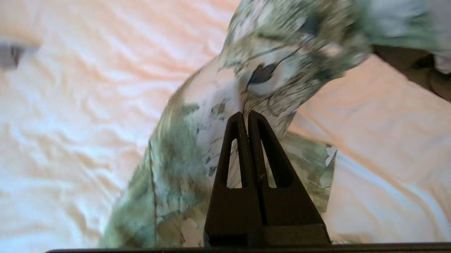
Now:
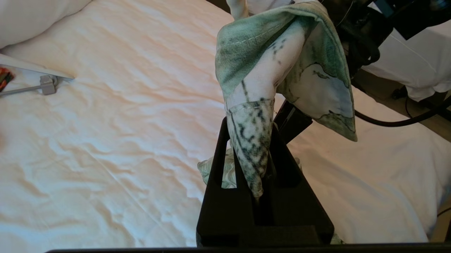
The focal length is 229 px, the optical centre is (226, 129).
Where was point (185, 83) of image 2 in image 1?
[174, 55]
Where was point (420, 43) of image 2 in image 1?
out of view
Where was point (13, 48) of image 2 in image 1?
out of view
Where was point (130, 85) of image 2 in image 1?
[107, 58]
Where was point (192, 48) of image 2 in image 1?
[183, 9]
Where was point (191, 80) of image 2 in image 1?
[182, 51]
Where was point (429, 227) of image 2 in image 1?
out of view
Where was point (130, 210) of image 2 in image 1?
[108, 213]
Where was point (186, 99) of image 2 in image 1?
[175, 75]
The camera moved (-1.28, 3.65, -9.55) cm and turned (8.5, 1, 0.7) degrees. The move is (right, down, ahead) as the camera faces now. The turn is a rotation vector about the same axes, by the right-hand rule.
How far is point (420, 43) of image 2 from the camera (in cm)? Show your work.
In image 1: out of view, so can't triangulate
Depth ≈ 89.2 cm
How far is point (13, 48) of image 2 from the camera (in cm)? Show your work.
In image 1: out of view, so can't triangulate
Depth ≈ 61.6 cm
